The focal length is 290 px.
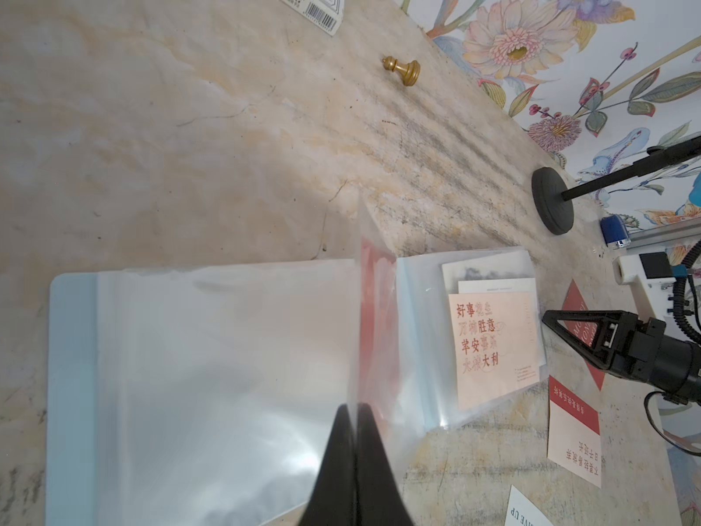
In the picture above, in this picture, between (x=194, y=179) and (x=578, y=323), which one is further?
(x=578, y=323)

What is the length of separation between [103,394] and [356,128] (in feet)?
0.861

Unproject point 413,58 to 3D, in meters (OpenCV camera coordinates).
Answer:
(0.080, -0.240, 0.364)

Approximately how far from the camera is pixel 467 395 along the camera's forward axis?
0.256 metres

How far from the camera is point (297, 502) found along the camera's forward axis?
0.189m

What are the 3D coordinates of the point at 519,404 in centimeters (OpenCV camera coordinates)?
(19.5, 15.2, 33.8)

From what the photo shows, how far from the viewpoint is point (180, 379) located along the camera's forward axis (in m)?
0.169

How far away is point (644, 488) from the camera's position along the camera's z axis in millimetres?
477

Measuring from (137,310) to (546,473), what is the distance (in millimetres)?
433

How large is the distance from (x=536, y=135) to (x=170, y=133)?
56.8 centimetres

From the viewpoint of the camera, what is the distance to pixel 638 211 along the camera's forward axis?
2.183ft

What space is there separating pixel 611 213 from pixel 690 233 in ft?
0.576

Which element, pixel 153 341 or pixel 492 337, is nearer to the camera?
pixel 153 341

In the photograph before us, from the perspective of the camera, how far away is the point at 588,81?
414mm

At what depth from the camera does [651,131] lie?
0.471 meters

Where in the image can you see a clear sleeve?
[377,296]

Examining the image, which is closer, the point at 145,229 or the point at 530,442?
the point at 145,229

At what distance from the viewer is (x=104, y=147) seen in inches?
6.76
